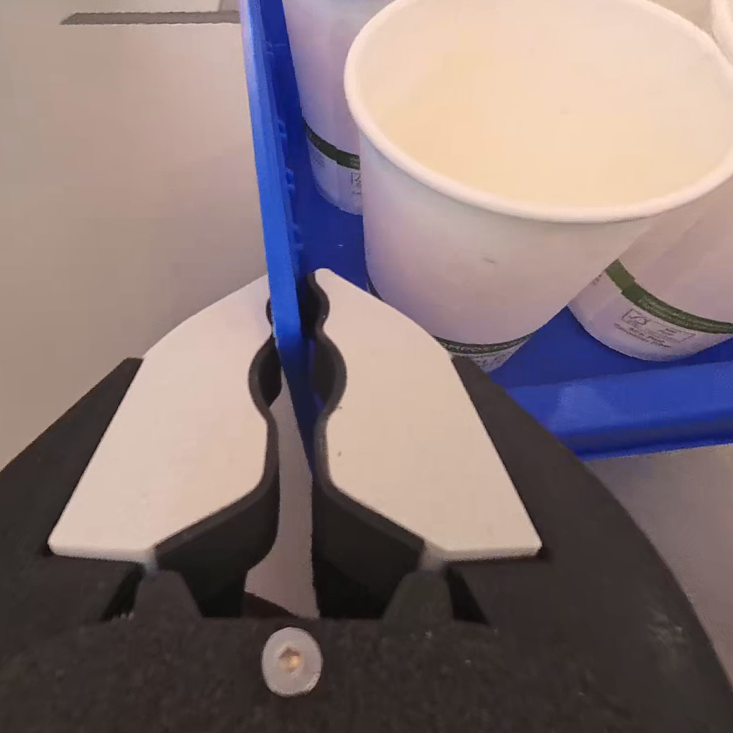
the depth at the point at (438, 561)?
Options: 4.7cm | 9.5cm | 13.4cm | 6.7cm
6.7cm
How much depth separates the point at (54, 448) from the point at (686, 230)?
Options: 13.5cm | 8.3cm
8.3cm
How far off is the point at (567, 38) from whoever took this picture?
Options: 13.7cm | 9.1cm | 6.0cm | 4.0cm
13.7cm
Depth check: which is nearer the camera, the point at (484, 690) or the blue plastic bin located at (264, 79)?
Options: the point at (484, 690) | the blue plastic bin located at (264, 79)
the point at (484, 690)
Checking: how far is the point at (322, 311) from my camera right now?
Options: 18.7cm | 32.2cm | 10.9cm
10.9cm
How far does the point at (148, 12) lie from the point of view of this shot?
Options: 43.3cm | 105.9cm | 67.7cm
43.3cm
